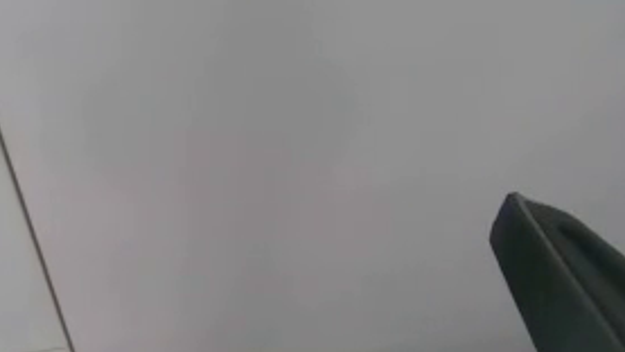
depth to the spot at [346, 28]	332 mm
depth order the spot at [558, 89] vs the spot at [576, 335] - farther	The spot at [558, 89]
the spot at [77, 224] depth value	361 mm
